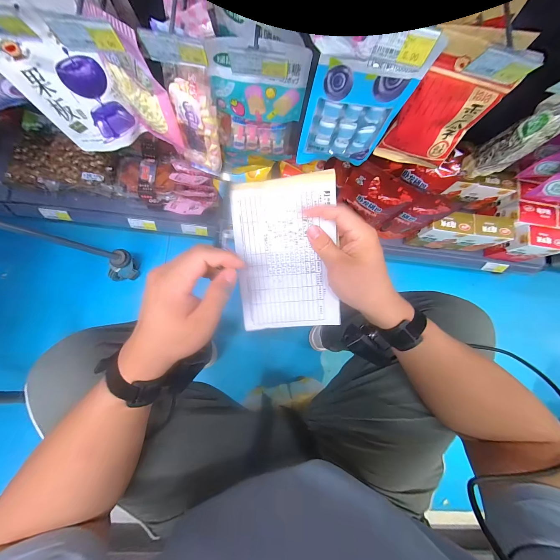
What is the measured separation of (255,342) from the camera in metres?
0.912

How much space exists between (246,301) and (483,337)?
0.391 meters

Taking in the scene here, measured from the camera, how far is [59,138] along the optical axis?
648mm

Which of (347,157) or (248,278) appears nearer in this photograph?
(248,278)

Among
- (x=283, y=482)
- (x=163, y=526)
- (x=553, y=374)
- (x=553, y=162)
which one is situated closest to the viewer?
(x=283, y=482)

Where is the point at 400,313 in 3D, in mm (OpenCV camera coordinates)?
(142, 40, 280)

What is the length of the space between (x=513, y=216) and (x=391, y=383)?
2.392 ft

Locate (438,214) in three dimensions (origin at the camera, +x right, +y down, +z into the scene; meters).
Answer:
(0.426, -0.177, 0.640)

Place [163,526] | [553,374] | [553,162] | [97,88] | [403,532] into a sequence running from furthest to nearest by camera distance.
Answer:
[553,374] > [553,162] > [97,88] > [163,526] > [403,532]

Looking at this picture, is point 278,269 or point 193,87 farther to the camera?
point 193,87

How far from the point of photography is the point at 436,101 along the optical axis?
40.5 centimetres

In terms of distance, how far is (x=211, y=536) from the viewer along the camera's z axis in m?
0.296

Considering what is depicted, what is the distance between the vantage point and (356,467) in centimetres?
42.4

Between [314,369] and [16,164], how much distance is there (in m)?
1.141

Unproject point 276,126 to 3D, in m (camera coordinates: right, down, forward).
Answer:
(-0.008, -0.322, 0.500)

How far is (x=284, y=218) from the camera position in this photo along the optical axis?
0.302m

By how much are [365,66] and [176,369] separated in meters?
0.506

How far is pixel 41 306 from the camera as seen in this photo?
1.035 metres

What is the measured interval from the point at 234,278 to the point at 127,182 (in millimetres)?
641

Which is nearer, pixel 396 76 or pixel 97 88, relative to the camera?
pixel 396 76

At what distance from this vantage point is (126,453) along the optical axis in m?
0.274

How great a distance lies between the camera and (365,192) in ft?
2.101

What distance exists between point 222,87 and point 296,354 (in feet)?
2.705
